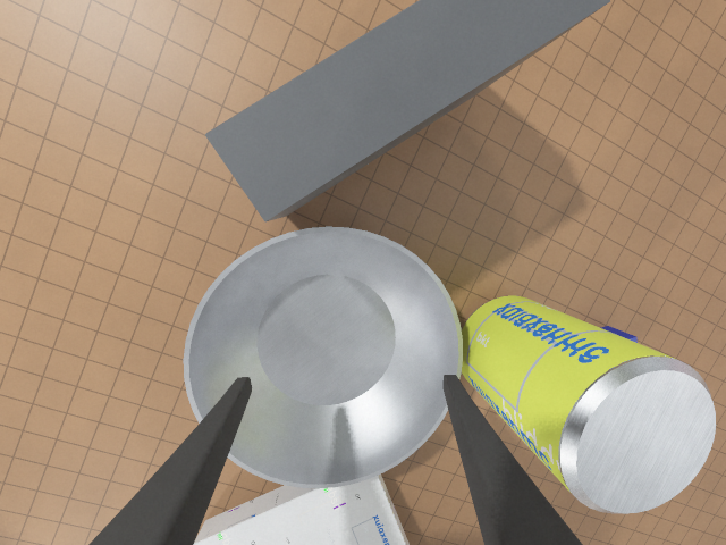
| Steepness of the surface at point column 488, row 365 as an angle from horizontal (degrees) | 90 deg |
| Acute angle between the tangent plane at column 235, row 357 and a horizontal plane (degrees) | 45 deg |
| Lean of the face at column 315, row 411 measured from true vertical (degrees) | 49 deg |
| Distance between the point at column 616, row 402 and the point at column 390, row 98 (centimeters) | 14 centimetres |
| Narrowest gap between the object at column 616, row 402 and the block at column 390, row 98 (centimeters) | 12 centimetres |
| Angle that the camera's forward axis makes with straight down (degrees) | 14 deg |
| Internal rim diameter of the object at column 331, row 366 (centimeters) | 15 centimetres |
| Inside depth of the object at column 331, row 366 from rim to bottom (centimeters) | 4 centimetres |
